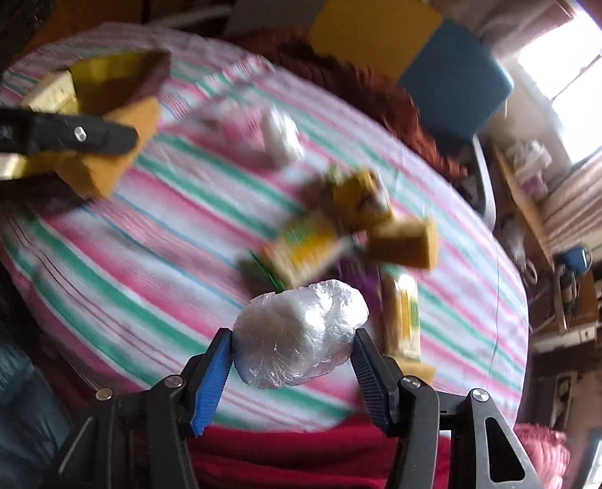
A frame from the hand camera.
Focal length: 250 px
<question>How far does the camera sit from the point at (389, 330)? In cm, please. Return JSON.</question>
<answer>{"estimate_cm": 24.2}</answer>
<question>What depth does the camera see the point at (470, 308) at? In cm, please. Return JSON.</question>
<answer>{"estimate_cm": 33.6}</answer>
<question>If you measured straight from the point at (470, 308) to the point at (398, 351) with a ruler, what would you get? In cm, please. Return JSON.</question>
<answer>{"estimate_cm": 20.9}</answer>
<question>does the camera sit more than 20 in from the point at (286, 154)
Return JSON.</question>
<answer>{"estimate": false}</answer>
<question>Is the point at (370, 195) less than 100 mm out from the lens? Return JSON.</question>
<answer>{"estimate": false}</answer>
